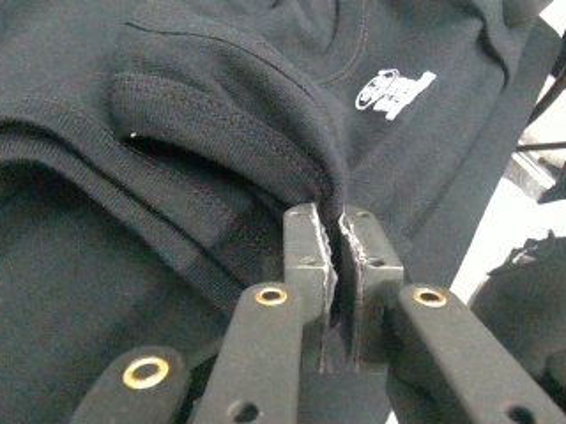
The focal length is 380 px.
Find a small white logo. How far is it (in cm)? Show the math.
Position in the image: (391, 90)
Edges: (379, 74), (407, 103)
Size in pixels = sqrt((407 - 379)^2 + (103 - 74)^2) = 40 px
True size: about 1.8 cm
Distance = focal length * true size / size in pixels = 380 * 1.8 / 40 = 17.1 cm
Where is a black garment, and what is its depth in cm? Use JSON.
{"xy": [99, 232], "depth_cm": 11.4}
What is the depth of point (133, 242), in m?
0.116
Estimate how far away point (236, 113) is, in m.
0.092
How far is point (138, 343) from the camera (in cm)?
10.6
